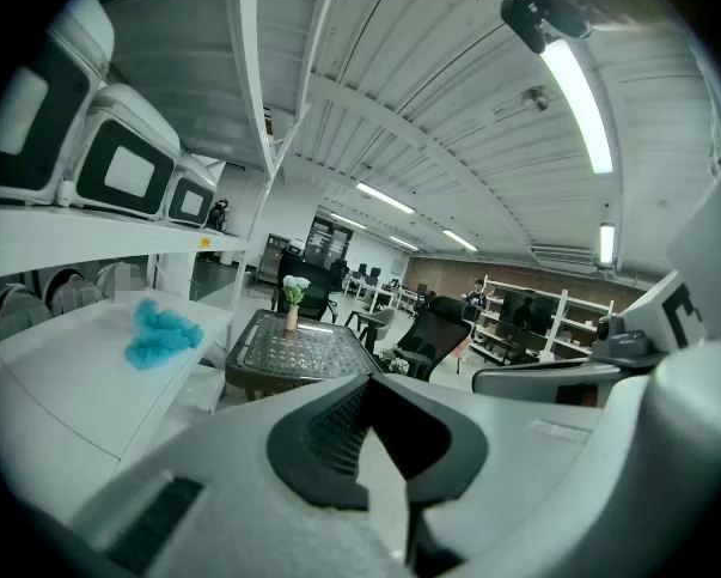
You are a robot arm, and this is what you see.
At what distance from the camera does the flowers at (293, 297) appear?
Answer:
0.91 m.
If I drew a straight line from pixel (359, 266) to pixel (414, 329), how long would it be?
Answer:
3.86 m.
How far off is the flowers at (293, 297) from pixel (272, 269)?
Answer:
3.91 m.
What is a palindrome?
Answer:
It is a word or phrase that reads the same forwards and backwards, such as "level".
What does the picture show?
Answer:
A fisheye view from a gripper shows a large workspace with white shelving, a small table holding a vase of flowers, office chairs, and long ceiling lights.
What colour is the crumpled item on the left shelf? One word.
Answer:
Blue
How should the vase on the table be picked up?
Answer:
Grip the vase gently around its body and keep it upright so that it doesn't tip or crush the flowers.
